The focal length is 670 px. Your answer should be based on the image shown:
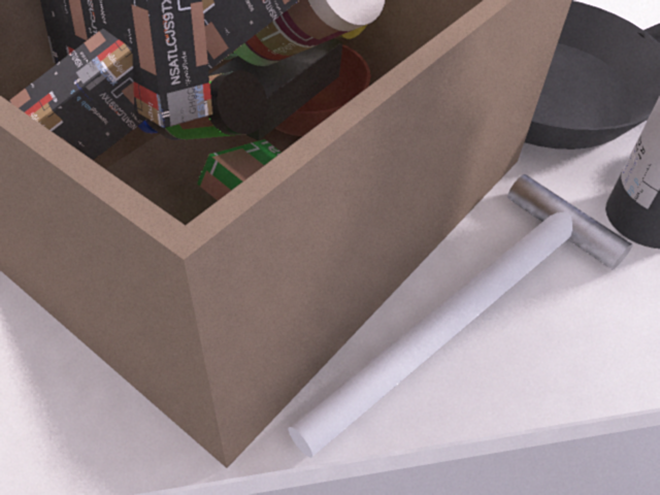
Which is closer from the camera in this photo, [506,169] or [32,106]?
[32,106]

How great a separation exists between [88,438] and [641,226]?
0.47 meters

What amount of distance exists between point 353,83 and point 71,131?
1.103ft

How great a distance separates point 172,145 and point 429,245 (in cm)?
26.8

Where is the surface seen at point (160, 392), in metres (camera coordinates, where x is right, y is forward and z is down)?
(-0.111, 0.439, 0.095)

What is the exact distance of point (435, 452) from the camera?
0.47m

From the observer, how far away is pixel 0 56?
481 mm

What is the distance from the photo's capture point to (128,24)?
38.6cm

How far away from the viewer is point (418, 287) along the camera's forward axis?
0.55 metres

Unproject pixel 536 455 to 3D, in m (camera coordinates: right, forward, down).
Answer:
(0.413, 1.338, 0.415)

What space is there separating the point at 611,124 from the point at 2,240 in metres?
0.58

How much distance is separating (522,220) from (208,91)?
32.2 centimetres

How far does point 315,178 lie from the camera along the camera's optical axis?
0.33m

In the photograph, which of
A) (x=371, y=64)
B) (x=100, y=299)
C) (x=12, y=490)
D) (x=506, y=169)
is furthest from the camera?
(x=371, y=64)

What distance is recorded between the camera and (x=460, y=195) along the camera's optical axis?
55.5 centimetres

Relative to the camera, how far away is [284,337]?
1.339ft

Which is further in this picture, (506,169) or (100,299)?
(506,169)

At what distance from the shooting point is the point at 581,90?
0.73 metres

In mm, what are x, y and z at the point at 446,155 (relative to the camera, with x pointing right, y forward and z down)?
(82, 474, -65)

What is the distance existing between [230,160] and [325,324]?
148mm

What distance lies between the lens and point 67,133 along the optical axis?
0.41 metres

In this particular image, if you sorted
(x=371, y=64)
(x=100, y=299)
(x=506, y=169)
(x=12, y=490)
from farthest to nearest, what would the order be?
(x=371, y=64) > (x=506, y=169) > (x=12, y=490) > (x=100, y=299)
